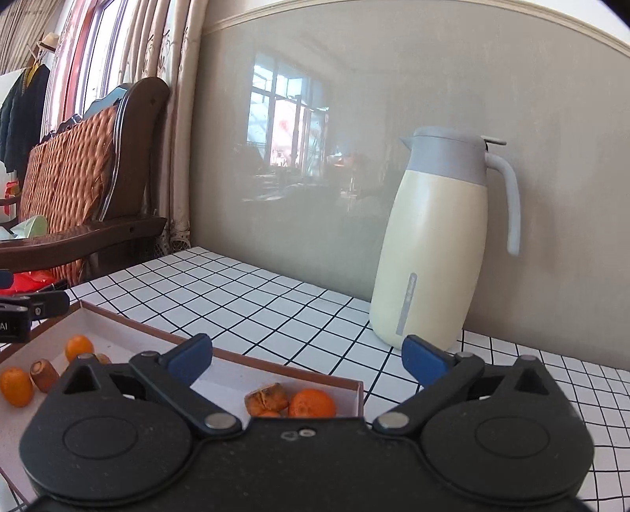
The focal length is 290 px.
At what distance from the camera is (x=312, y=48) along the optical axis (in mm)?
431

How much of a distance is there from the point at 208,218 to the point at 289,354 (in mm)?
442

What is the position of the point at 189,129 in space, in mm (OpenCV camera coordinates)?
(-271, -317, 584)

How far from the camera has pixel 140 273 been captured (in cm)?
47.1

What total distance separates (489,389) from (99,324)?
36.0 cm

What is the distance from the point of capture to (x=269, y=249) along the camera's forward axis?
22.99 inches

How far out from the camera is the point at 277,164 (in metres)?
0.531

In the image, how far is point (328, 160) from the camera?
1.571 feet

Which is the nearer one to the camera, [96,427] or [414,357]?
[96,427]

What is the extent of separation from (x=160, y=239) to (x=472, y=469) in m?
0.732

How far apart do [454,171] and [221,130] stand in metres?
0.498

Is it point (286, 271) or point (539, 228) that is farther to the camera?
point (286, 271)

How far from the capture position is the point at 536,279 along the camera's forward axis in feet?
1.155

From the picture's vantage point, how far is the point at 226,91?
54.3 cm

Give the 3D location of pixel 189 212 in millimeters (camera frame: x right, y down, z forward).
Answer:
(-293, -135, 676)

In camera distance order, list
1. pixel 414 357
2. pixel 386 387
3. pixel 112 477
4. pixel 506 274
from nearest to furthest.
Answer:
pixel 112 477 → pixel 414 357 → pixel 386 387 → pixel 506 274

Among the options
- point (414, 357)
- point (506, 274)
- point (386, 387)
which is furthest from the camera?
point (506, 274)

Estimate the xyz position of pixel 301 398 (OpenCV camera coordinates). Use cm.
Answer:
(-0.5, 10.4, 21.7)

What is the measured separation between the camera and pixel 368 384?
287 mm

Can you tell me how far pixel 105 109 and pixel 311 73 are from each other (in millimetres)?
526

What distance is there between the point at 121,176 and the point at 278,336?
491mm

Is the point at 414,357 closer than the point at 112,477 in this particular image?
No

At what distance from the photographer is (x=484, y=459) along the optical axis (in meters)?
0.039
